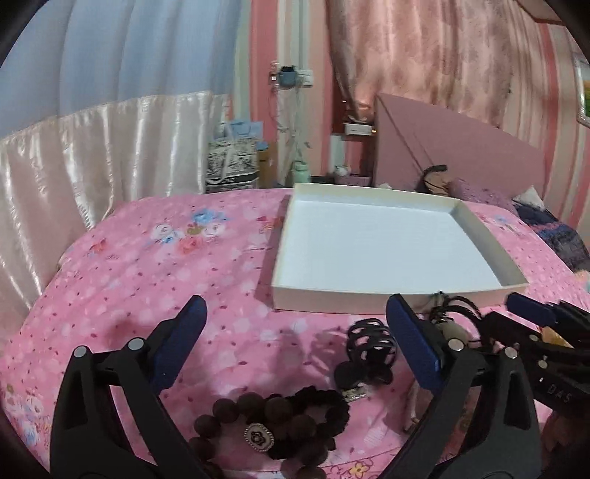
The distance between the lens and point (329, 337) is 18.2cm.
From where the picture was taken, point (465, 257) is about 26.8cm away.
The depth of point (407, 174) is 113.6cm.
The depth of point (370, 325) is 15.1cm.
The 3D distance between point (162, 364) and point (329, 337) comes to 14.9cm.
